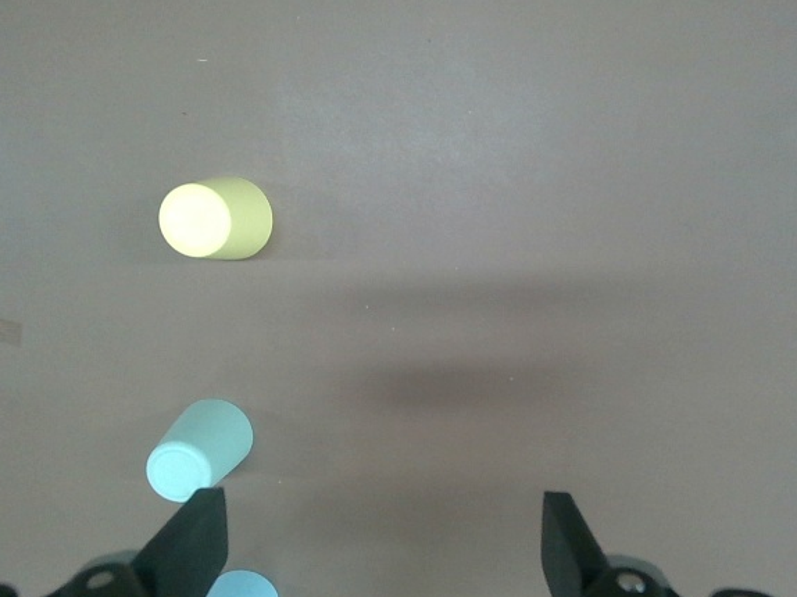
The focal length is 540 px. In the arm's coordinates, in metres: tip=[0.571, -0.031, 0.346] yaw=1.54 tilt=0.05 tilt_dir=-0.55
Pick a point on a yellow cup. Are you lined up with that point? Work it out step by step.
Yellow cup: at (214, 218)
Spot straight below the gripper: (419, 311)
Gap right in the picture ≈ -0.154 m
Gap up in the picture ≈ 0.090 m
Picture right, in the arm's axes = (cos(yaw), sin(yaw)) = (cos(1.54), sin(1.54)) = (0.031, 1.000)
Picture up, in the arm's axes = (-sin(yaw), cos(yaw)) = (-1.000, 0.031)
Move = gap right × picture right + gap up × picture up = -0.154 × (0.031, 1.000) + 0.090 × (-1.000, 0.031) = (-0.095, -0.151) m
Target = tip + move = (0.571, -0.031) + (-0.095, -0.151) = (0.476, -0.182) m
Length of the move = √((-0.095)² + (-0.151)²) = 0.178 m
Lined up (within 0.02 m)? 0.178 ≥ 0.02, so no
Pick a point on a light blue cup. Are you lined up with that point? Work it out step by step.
Light blue cup: at (207, 440)
Spot straight below the gripper: (419, 311)
Gap right in the picture ≈ -0.186 m
Gap up in the picture ≈ -0.101 m
Picture right, in the arm's axes = (cos(yaw), sin(yaw)) = (cos(1.54), sin(1.54)) = (0.031, 1.000)
Picture up, in the arm's axes = (-sin(yaw), cos(yaw)) = (-1.000, 0.031)
Move = gap right × picture right + gap up × picture up = -0.186 × (0.031, 1.000) + (-0.101) × (-1.000, 0.031) = (0.095, -0.189) m
Target = tip + move = (0.571, -0.031) + (0.095, -0.189) = (0.666, -0.220) m
Length of the move = √(0.095² + (-0.189)²) = 0.212 m
Lined up (within 0.02 m)? 0.212 ≥ 0.02, so no
